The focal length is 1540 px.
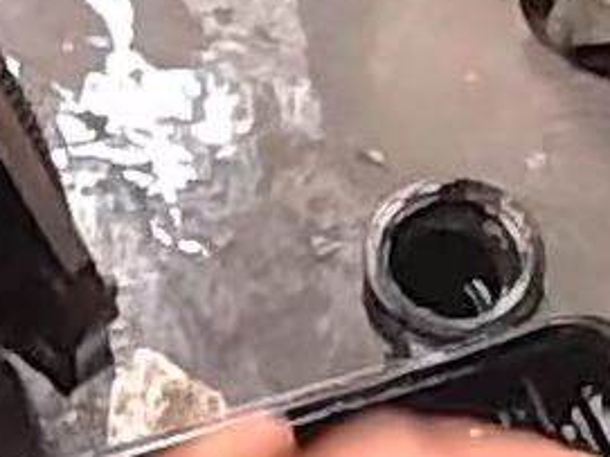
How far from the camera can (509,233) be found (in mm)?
399

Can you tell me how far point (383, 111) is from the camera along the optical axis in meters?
0.921

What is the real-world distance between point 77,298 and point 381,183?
1.058ft

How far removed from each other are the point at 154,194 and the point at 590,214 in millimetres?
249

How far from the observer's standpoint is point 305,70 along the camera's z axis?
0.926 metres

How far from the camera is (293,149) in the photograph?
0.900 metres

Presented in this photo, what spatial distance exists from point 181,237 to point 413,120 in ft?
0.508

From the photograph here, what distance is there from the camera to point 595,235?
90.3cm

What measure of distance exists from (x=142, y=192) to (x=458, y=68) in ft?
0.670

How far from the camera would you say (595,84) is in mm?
938

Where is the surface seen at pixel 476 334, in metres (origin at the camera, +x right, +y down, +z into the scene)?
(0.040, 0.025, 0.379)

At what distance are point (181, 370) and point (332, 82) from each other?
0.201 meters

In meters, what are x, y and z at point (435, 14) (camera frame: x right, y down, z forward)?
(0.078, -0.130, 0.956)

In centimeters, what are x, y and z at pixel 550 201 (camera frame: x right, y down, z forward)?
(13.8, -1.5, 90.8)

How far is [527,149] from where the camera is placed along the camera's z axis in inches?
36.19

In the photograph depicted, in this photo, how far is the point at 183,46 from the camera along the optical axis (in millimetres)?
931

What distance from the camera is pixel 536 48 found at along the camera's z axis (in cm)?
94.3
